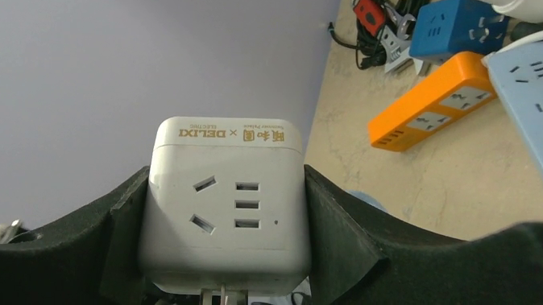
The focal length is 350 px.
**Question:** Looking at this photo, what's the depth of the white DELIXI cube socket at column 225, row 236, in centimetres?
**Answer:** about 11.3 centimetres

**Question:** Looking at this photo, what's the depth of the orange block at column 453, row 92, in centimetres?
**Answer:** about 33.4 centimetres

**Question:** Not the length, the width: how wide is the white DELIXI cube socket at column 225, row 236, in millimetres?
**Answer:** about 54 millimetres

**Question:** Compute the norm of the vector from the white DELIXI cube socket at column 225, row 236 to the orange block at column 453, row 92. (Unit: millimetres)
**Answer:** about 316 millimetres

